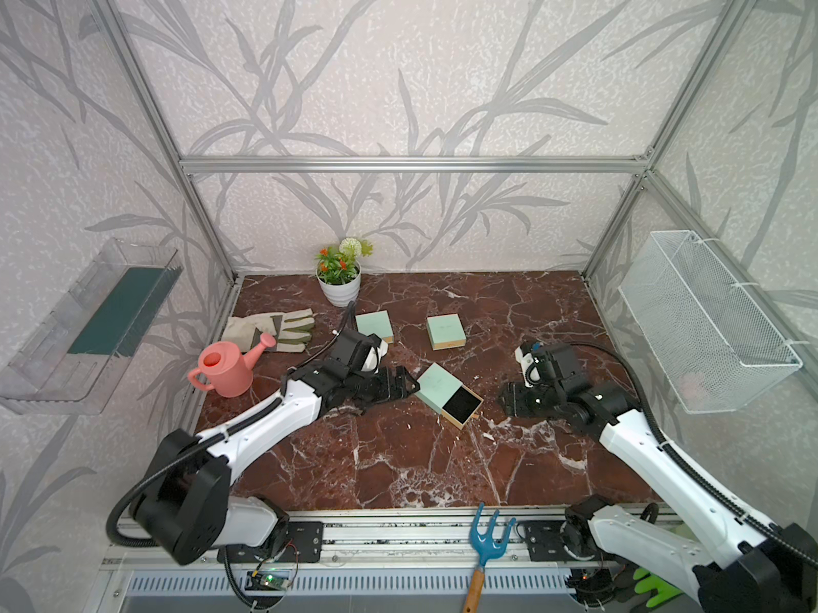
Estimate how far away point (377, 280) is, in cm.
122.3
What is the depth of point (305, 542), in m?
0.747
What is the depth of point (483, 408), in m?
0.935
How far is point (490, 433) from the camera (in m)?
0.900
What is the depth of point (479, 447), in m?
0.875
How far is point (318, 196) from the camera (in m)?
1.057
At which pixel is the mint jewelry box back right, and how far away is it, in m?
(446, 332), 1.055 m
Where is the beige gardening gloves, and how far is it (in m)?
(291, 330), 1.084 m
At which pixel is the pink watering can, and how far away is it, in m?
(223, 368), 0.879 m
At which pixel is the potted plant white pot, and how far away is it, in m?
(346, 294), 1.100 m
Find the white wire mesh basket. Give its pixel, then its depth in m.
(720, 346), 0.634 m
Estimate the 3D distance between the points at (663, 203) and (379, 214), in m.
0.722
